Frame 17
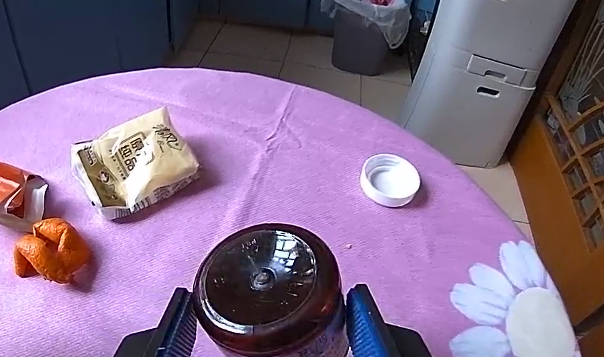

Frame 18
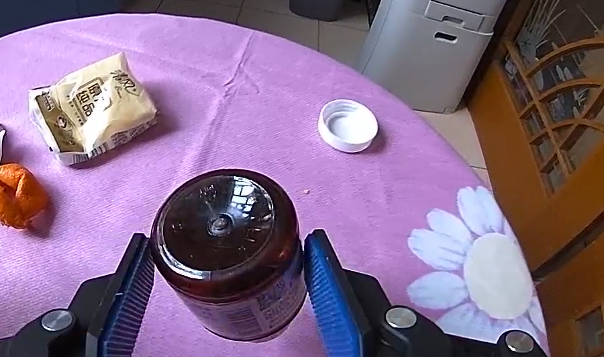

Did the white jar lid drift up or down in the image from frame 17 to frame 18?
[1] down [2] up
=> 2
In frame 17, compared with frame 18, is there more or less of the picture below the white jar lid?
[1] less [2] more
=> 1
